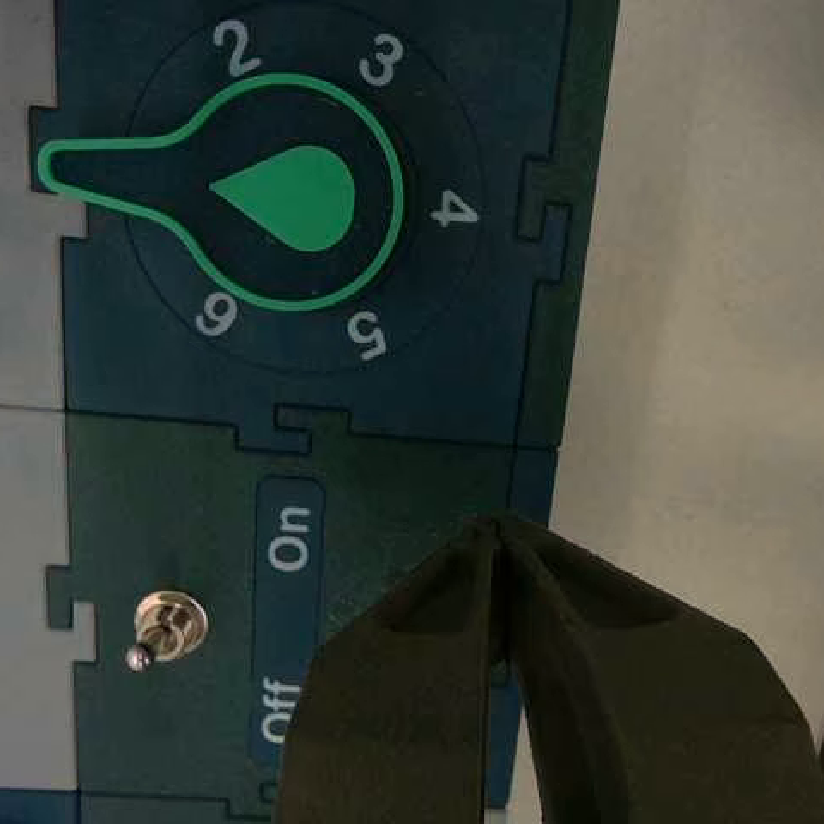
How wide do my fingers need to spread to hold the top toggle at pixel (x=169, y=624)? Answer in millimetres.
17 millimetres
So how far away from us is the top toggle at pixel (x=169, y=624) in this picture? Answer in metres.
0.172 metres
